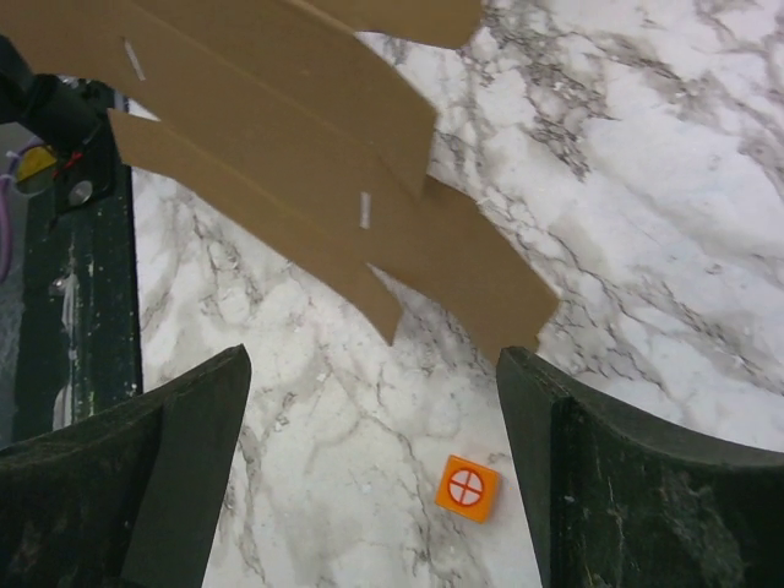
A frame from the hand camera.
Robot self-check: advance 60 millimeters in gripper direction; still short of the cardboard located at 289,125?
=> yes
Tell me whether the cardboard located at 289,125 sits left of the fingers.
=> yes
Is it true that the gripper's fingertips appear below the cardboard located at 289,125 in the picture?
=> yes
